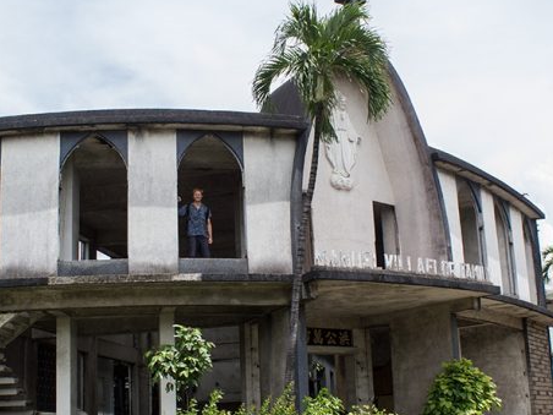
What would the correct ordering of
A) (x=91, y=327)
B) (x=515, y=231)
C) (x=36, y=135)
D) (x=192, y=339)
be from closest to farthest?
(x=192, y=339) < (x=36, y=135) < (x=91, y=327) < (x=515, y=231)

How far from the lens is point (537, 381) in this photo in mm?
23273

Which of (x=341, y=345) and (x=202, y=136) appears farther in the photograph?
(x=341, y=345)

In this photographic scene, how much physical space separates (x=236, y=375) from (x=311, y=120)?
12202 millimetres

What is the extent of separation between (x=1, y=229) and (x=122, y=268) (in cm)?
242

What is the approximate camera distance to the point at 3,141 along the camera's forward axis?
16.1 meters

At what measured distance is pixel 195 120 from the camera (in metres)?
15.9

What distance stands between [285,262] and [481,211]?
7321mm

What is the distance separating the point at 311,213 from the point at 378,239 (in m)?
3.59

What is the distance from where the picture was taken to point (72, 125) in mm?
15793

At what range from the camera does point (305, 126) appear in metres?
16.6

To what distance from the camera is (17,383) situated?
17.4 meters

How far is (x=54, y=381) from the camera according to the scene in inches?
855

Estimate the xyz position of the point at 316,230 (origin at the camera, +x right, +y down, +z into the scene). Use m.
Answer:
(0.81, 0.48, 17.87)

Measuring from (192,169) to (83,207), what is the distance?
369 centimetres

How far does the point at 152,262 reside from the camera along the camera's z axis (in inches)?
611

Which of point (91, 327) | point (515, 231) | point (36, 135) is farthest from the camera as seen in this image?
point (515, 231)

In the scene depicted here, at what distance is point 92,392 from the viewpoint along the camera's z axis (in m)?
21.7

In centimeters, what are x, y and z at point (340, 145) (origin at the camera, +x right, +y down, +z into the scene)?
(136, -133, 1864)

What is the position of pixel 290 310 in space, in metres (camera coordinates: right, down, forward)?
(0.26, 1.95, 16.28)

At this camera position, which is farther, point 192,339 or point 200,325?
point 200,325

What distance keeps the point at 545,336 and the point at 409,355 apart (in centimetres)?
680

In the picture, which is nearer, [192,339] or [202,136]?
[192,339]
